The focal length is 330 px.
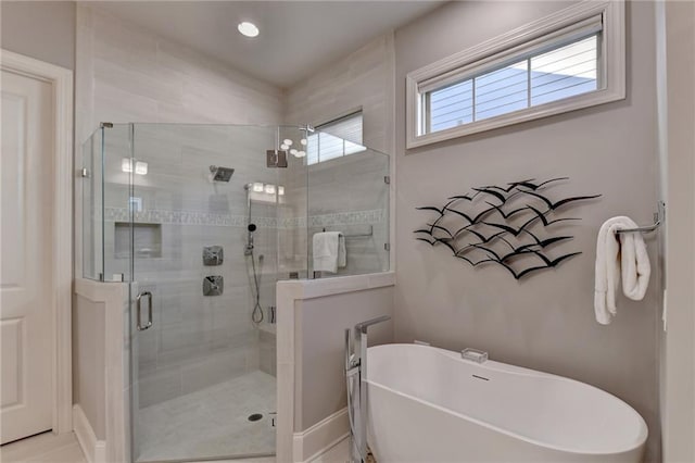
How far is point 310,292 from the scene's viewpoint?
1.93 meters

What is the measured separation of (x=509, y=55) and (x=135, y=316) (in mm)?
2846

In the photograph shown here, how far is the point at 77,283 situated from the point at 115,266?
39 centimetres

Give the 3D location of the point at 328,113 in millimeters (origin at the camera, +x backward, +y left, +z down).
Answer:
(-3113, 179, -1110)

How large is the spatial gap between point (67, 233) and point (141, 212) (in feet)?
1.51

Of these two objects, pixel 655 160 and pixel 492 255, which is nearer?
pixel 655 160

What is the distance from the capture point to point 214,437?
211 cm

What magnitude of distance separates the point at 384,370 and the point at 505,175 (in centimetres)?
145

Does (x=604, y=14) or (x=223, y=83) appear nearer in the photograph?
(x=604, y=14)

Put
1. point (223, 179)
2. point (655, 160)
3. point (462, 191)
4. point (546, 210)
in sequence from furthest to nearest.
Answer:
point (223, 179)
point (462, 191)
point (546, 210)
point (655, 160)

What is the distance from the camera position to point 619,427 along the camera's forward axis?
1.40 metres

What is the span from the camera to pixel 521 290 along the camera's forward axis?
1988 millimetres

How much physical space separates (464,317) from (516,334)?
12.9 inches

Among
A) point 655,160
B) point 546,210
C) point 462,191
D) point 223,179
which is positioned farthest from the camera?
point 223,179

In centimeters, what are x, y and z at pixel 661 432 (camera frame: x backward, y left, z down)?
(-141, -134, 85)

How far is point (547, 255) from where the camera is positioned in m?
1.89

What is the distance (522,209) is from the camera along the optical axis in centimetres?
197

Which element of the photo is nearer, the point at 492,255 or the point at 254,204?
the point at 492,255

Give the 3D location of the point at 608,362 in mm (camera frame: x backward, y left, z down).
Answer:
(-1710, -1352, 677)

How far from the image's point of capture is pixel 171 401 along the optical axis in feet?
8.14

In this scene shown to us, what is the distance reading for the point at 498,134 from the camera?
2.09 meters

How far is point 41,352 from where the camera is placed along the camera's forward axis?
7.23 ft

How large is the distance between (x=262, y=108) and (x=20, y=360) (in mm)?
2729
